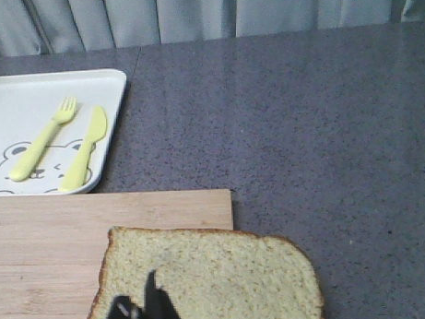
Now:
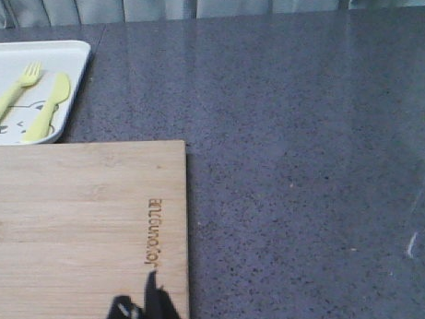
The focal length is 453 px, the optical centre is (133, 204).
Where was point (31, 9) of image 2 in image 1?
[65, 34]
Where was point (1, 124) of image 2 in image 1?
[38, 167]
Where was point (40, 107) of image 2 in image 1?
[77, 147]
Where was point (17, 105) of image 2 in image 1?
[53, 145]
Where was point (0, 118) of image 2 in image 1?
[37, 161]
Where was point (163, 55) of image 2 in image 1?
[202, 82]
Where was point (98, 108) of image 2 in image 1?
[136, 146]
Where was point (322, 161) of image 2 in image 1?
[383, 212]
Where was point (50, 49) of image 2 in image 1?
[85, 78]
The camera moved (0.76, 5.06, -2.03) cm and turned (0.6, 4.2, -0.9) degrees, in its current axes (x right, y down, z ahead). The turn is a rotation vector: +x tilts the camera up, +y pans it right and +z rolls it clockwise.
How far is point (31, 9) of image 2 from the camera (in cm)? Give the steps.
Same point in image 1: (65, 34)
Lens distortion: small
Corrected for the turn = (65, 34) rotated by (-0.6, -4.2, 0.9) degrees = (34, 36)
Shift in y = 36 - 9 = 27 px
Pixels from centre = 36 - 204 = -168 px
Depth = (focal length * move down - pixels from centre * move ahead) / shift = (453 * 5.06 - (-168) * (-2.03)) / 27 = (2292.18 - 341.04) / 27 = 1951.14 / 27 = 72.3 cm
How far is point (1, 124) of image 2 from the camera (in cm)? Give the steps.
Same point in image 1: (38, 167)
Lens distortion: small
Corrected for the turn = (38, 167) rotated by (-0.6, -4.2, 0.9) degrees = (3, 169)
Shift in y = 169 - 124 = 45 px
Pixels from centre = 169 - 204 = -35 px
Depth = (focal length * move down - pixels from centre * move ahead) / shift = (453 * 5.06 - (-35) * (-2.03)) / 45 = (2292.18 - 71.05) / 45 = 2221.13 / 45 = 49.4 cm
